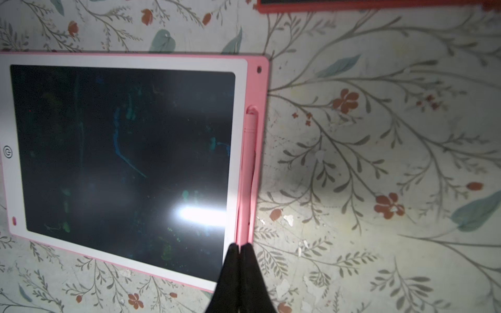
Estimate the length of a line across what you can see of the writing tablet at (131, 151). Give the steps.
Real span ≈ 18.9 cm
Edges: (129, 268), (134, 54)
Span in pixels = √((134 − 129)² + (268 − 54)²) = 214 px
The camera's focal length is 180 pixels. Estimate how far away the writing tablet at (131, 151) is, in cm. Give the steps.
Distance from the camera = focal length × real span / span in pixels = 180 × 18.9 / 214 = 15.9 cm
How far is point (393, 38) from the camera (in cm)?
11.2
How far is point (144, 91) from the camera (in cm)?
14.7
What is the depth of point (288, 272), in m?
0.146
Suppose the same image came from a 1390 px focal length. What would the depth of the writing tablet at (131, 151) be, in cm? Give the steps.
Distance from the camera = focal length × real span / span in pixels = 1390 × 18.9 / 214 = 122.8 cm
